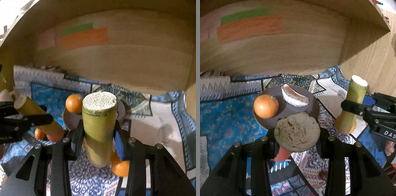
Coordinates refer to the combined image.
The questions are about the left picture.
Which object lies further away from the lens, the green cane at pixel (98, 128) or the spot at (49, 90)? Answer: The spot at (49, 90)
Is the spot at (50, 40) further away from the camera than the spot at (51, 61)? Answer: No
How far off is the spot at (125, 153) from whoever took this picture? Answer: 6.3cm
Estimate, in the real 3D scene, the distance from the green cane at pixel (98, 128) to the spot at (50, 40). Answer: 44.0cm
